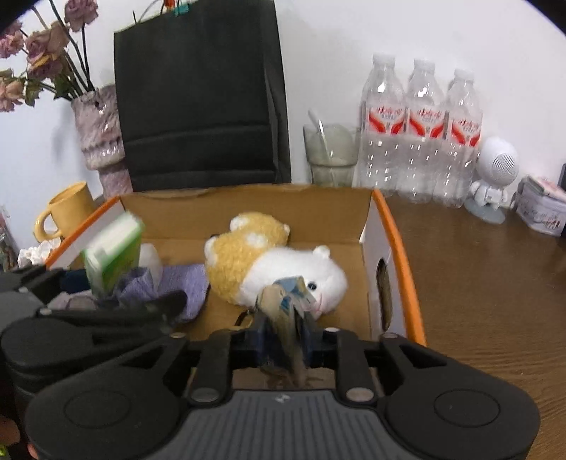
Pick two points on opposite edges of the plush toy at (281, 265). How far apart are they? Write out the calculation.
Real size ≈ 12.0 cm
Edge pixels: (204, 249), (346, 280)
Apparent size = sqrt((346 - 204)^2 + (280 - 249)^2) = 145 px
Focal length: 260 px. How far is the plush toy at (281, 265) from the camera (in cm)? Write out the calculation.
Depth = focal length * real size / apparent size = 260 * 12.0 / 145 = 21.5 cm
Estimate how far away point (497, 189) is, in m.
0.318
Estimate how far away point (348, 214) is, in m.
0.278
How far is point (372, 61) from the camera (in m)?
0.306
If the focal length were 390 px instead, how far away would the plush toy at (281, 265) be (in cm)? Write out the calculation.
Depth = focal length * real size / apparent size = 390 * 12.0 / 145 = 32.3 cm
